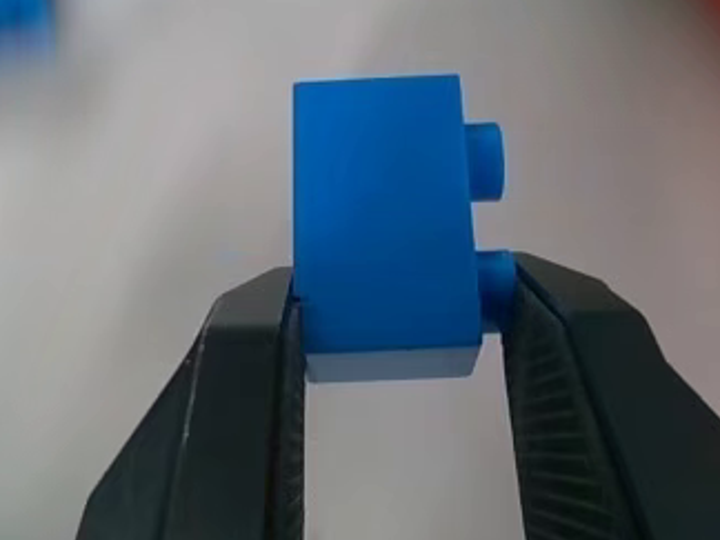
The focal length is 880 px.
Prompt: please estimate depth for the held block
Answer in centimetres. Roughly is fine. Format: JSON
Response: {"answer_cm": 9}

